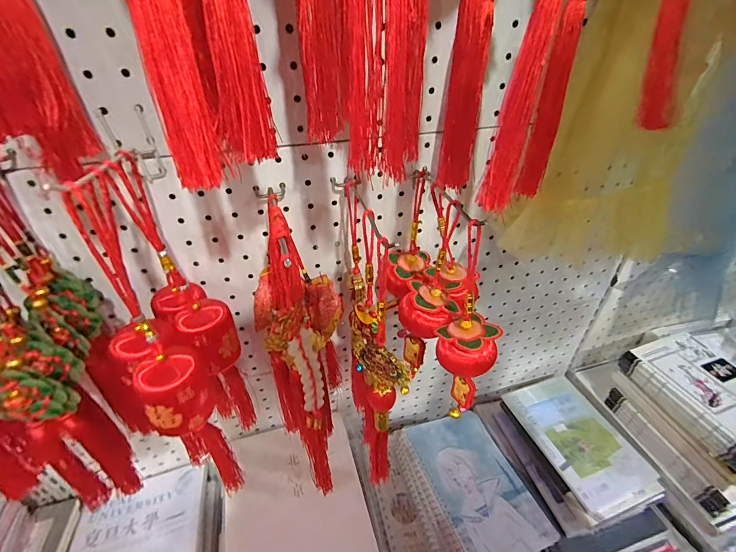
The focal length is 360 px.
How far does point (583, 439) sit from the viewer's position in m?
0.583

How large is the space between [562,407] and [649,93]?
1.801 ft

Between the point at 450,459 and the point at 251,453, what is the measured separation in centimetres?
29.7

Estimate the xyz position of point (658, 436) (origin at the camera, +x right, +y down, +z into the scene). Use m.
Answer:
(0.462, 0.255, 0.569)

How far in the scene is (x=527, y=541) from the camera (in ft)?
1.523

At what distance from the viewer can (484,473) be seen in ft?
1.739

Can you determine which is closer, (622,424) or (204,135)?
(204,135)

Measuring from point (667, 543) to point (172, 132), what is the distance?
77.7cm

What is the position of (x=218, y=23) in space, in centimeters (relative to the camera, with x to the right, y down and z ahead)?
(-6.7, -11.4, 16.1)

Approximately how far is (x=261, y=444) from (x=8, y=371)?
0.372 metres

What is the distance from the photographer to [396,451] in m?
0.572

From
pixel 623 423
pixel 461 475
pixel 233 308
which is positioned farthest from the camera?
pixel 623 423

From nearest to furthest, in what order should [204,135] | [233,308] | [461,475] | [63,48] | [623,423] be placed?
[204,135] → [63,48] → [233,308] → [461,475] → [623,423]

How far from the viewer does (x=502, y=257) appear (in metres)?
0.484

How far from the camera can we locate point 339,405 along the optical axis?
571mm

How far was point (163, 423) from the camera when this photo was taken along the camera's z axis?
272 mm

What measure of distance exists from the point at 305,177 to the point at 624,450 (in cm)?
64.4

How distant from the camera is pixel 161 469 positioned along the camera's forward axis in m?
0.551

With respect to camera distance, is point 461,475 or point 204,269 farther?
point 461,475

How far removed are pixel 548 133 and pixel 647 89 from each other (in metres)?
0.066

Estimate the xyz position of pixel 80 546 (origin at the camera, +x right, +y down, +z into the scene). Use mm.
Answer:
(-387, 364, 481)

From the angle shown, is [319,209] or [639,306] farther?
[639,306]

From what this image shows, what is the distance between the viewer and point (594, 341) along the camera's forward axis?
68.7 centimetres
